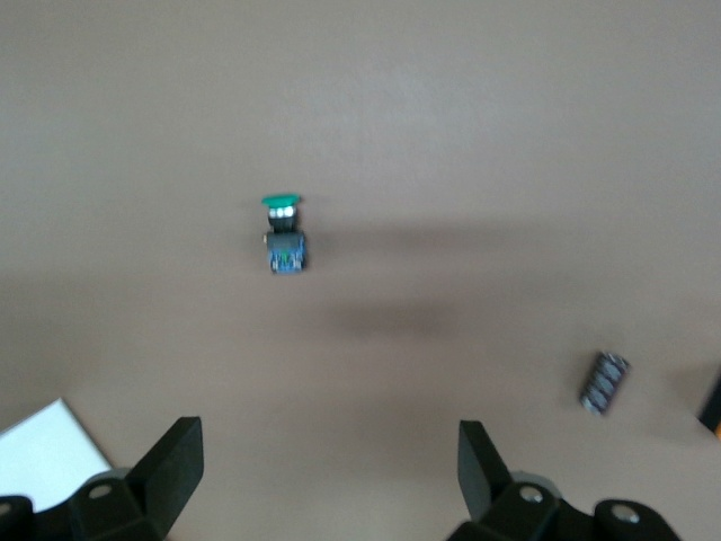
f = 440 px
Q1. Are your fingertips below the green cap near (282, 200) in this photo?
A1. yes

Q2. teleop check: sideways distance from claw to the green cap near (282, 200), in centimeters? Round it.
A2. 7 centimeters left

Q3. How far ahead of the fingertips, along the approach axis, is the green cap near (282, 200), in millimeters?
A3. 276 millimeters

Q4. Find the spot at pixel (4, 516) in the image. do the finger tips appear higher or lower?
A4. higher

